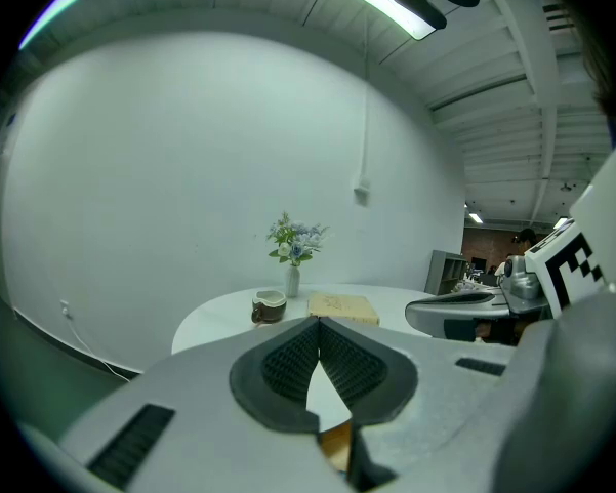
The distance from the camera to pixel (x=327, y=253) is 82.7 centimetres.
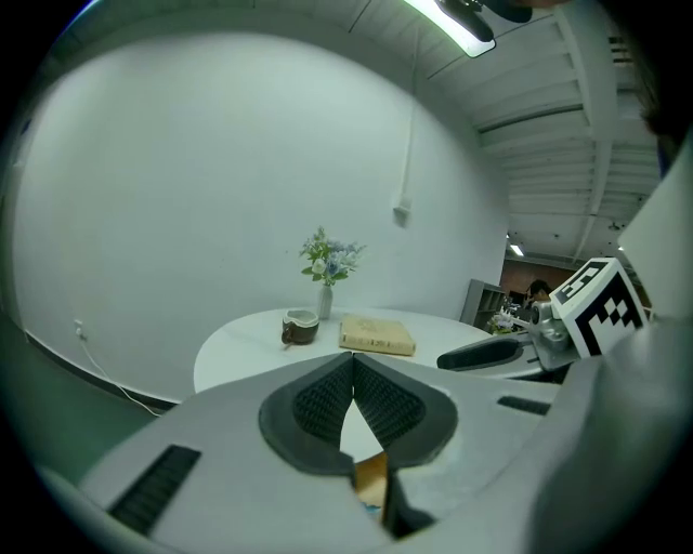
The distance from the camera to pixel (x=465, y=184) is 109.3 centimetres.
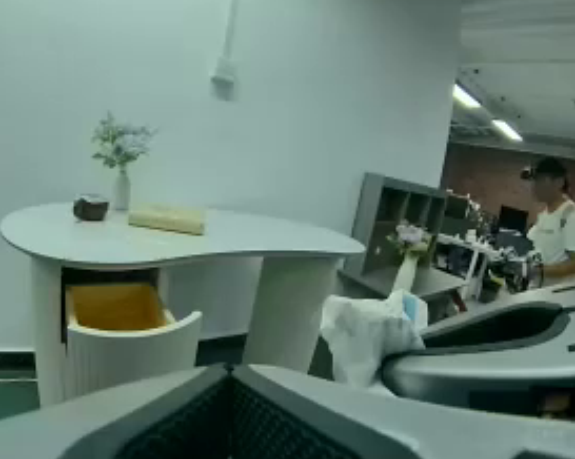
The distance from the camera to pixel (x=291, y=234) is 117.9 centimetres.
